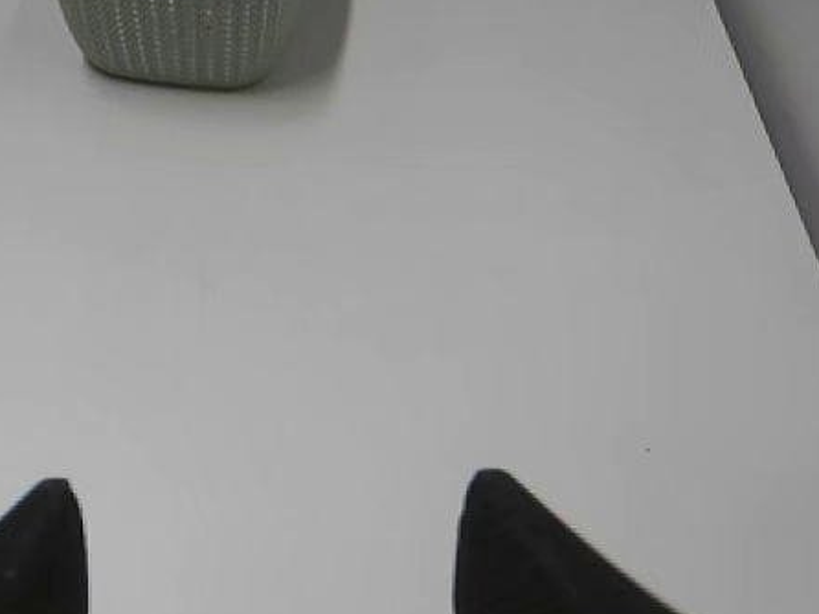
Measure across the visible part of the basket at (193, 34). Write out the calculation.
True size ≈ 13.7 cm
Edge pixels: (65, 20), (302, 20)
Size in the image = 302 − 65 = 237 px
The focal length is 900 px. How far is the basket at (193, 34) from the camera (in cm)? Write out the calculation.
Depth = focal length × true size ÷ size in the image = 900 × 13.7 ÷ 237 = 52.0 cm
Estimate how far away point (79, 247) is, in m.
0.459
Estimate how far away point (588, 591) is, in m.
0.088
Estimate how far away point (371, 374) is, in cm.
41.5
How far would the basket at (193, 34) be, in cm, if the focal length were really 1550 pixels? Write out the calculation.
Depth = focal length × true size ÷ size in the image = 1550 × 13.7 ÷ 237 = 89.6 cm
